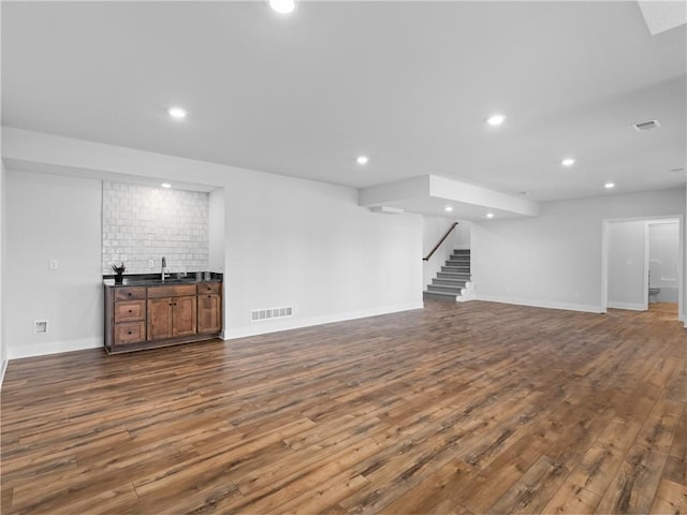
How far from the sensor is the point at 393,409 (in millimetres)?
2990

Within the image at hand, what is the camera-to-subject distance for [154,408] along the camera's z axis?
301 cm

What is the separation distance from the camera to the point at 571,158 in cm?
486

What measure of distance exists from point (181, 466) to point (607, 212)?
9.19m

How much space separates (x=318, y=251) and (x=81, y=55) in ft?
15.1

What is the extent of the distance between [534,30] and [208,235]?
5.24 m

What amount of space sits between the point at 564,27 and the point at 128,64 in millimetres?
2827

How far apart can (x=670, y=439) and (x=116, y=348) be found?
5668mm

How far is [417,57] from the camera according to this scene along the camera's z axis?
7.88 feet

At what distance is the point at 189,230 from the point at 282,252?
154cm

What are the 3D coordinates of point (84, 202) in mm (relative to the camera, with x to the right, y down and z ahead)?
(-3514, -749, 4840)

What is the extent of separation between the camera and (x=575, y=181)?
6391 millimetres

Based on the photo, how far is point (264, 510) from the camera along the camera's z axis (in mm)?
1797

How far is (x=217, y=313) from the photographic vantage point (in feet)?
17.9

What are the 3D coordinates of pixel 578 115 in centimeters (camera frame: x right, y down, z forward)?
(221, -134, 336)

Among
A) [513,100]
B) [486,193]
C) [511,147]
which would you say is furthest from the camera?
[486,193]

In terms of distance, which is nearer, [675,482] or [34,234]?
[675,482]

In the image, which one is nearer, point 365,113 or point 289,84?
point 289,84

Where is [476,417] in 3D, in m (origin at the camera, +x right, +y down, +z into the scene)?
(1.05, 1.28, 2.84)

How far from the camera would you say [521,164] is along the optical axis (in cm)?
520

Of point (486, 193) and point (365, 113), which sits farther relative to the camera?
point (486, 193)

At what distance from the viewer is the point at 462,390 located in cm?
342

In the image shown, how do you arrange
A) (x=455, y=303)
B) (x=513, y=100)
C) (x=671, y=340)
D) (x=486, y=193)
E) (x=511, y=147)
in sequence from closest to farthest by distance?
(x=513, y=100) < (x=511, y=147) < (x=671, y=340) < (x=486, y=193) < (x=455, y=303)
